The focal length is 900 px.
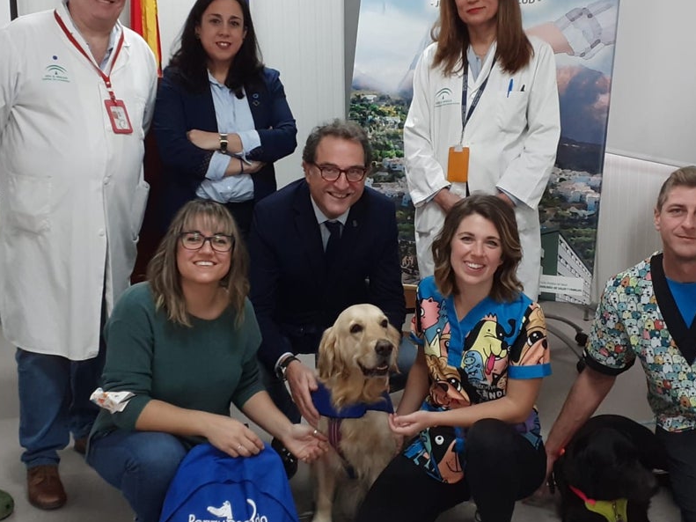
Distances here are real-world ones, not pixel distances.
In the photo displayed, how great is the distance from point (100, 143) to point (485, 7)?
1.33 meters

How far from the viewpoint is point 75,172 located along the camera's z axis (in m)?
2.59

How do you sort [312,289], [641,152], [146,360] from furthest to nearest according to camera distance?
[641,152], [312,289], [146,360]

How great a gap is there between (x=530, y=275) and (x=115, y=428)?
5.25 feet

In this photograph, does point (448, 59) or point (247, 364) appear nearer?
point (247, 364)

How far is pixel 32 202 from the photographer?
2.58 metres

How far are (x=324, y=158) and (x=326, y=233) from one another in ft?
0.89

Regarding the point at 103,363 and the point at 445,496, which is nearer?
the point at 445,496

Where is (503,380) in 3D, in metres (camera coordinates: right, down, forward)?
(0.40, 0.31, 2.31)

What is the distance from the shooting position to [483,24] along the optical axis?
121 inches

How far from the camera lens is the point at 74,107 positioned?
2607 mm

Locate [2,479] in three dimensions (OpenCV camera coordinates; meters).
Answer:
(-1.13, 0.71, 2.88)

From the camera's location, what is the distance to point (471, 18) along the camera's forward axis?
3038 millimetres

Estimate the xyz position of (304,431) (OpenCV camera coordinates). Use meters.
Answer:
(-0.11, 0.44, 2.30)

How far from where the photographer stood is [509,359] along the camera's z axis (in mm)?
2281

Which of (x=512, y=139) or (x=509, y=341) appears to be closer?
(x=509, y=341)

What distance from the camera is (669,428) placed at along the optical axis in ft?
7.78

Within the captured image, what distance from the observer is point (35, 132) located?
2588 millimetres

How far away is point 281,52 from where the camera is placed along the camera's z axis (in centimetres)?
502

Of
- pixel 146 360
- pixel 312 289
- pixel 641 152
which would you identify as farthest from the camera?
pixel 641 152

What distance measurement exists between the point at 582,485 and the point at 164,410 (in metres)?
1.09

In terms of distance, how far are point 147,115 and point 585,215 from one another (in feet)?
6.16

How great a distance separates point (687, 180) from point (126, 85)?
163 centimetres
